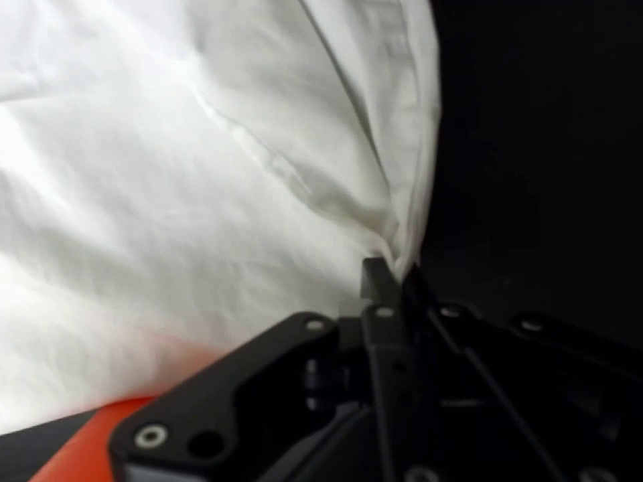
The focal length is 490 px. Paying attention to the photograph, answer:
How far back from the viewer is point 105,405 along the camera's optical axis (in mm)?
186

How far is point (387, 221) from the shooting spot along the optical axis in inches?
6.44

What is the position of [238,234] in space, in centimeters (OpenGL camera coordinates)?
(-2.9, 0.2, -17.0)

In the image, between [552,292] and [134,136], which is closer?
[134,136]

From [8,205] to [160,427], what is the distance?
0.394ft

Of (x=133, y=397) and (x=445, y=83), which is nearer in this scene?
(x=445, y=83)

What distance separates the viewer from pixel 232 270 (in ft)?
0.566

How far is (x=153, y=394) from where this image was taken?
0.184m

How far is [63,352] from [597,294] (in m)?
0.199

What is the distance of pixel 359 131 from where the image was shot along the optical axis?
0.516ft

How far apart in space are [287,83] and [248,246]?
0.185ft

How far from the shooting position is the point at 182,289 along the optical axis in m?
0.173

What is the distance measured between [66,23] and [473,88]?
0.129 metres

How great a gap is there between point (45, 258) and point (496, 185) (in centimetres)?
15.8

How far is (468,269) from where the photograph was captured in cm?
18.0

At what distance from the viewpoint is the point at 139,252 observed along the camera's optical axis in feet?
0.557

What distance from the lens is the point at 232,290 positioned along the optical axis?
6.85 inches

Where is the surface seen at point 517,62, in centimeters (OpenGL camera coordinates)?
(6.1, 5.6, -15.8)

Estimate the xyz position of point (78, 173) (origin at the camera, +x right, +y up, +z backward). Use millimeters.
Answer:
(-82, 23, -162)

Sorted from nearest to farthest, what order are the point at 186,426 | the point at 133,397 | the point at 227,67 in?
the point at 186,426 → the point at 227,67 → the point at 133,397

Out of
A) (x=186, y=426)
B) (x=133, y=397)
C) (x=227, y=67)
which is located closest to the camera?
(x=186, y=426)

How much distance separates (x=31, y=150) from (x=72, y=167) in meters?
0.014

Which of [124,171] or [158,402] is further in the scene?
[124,171]
